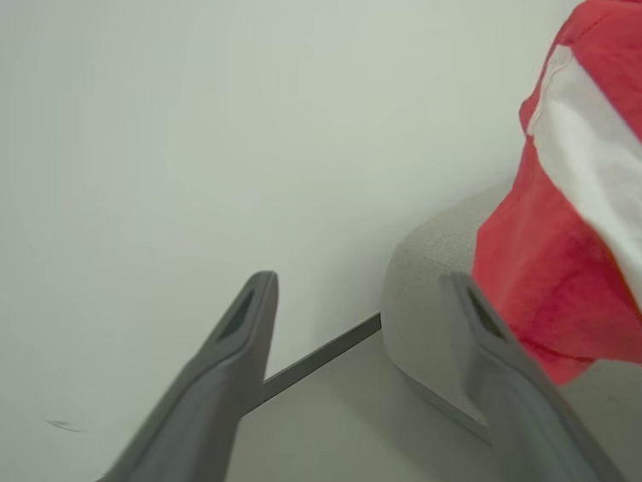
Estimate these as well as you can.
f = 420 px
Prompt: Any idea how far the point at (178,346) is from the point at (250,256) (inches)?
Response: approximately 8 inches

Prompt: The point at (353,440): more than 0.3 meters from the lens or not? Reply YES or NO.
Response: YES

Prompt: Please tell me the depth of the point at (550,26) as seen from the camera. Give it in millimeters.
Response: approximately 946 millimeters

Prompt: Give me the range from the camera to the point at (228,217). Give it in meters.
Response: approximately 0.70 meters

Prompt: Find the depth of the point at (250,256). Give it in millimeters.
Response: approximately 738 millimeters

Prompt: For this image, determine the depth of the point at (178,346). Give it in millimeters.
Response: approximately 717 millimeters

